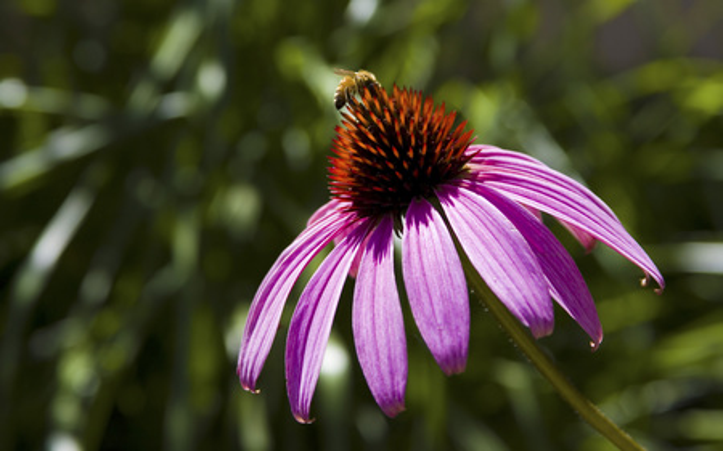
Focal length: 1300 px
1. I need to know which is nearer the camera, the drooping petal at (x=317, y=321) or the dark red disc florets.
the drooping petal
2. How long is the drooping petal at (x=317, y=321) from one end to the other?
about 44 mm
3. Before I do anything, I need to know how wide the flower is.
about 78 mm
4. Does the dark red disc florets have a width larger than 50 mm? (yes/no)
no
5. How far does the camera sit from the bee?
about 329 mm
